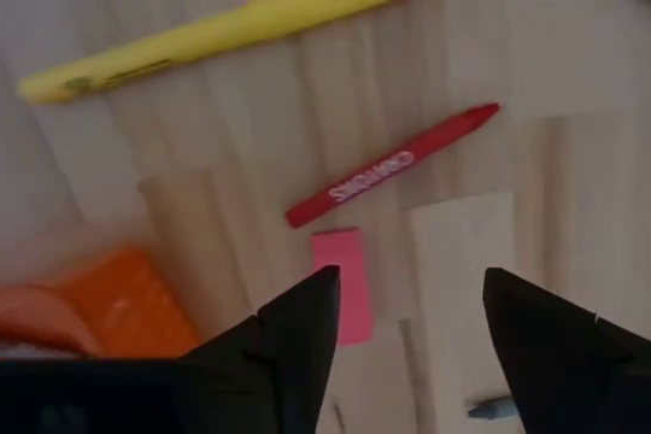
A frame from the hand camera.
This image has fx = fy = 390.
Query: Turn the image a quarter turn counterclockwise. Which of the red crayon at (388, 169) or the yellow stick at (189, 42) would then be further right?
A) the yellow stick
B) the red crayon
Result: B
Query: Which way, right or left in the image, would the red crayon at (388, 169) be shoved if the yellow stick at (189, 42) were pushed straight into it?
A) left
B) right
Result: B
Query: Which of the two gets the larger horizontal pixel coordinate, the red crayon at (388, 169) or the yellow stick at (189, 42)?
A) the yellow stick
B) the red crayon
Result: B
